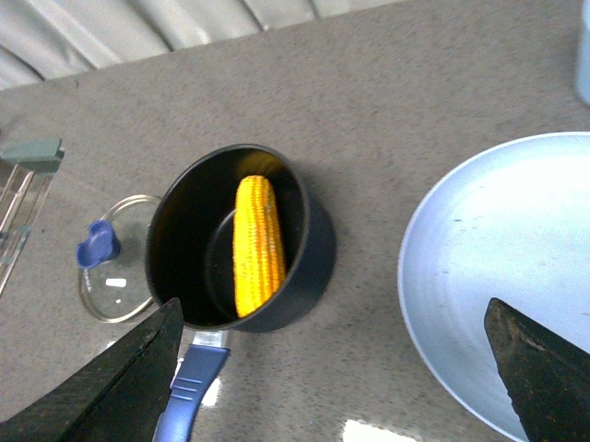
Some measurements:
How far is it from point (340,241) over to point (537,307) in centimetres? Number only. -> 16.9
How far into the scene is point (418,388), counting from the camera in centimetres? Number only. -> 28.9
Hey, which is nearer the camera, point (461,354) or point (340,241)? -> point (461,354)
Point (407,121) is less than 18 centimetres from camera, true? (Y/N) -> N
